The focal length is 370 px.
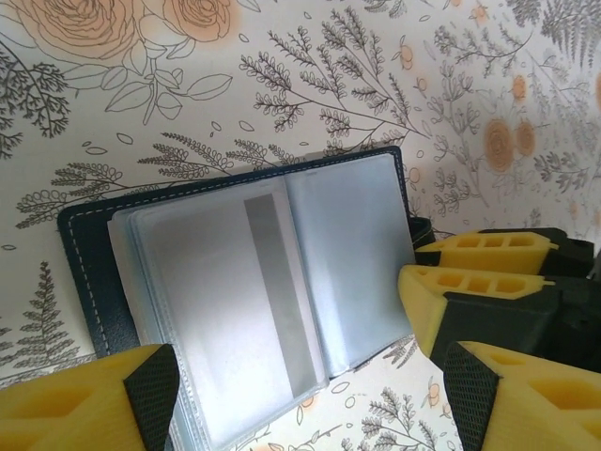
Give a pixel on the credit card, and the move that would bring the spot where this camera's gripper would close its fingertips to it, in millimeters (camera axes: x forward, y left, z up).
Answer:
(211,282), offset (38, 35, 14)

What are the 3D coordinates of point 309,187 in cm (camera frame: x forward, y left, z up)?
(15.7, -0.2, 1.7)

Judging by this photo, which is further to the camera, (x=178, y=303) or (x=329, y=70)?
(x=329, y=70)

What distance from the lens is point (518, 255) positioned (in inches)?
6.52

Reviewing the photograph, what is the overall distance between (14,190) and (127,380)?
79 mm

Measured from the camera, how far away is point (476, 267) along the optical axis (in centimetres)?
17.8

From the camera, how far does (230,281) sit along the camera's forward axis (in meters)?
0.136

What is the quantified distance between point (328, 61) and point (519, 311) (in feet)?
0.449

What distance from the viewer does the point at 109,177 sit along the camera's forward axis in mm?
125

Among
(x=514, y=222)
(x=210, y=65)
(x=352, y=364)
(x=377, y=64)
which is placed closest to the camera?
(x=210, y=65)

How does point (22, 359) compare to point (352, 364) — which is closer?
point (22, 359)

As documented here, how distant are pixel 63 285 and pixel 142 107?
0.066 m

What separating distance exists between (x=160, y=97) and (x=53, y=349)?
0.093m

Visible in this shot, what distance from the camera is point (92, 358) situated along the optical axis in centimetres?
12.3

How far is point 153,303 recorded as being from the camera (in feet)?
0.404

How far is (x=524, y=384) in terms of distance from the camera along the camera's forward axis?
0.067 metres

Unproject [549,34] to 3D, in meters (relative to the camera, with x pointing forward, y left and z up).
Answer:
(0.308, -0.209, 0.163)

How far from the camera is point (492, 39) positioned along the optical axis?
0.259 m
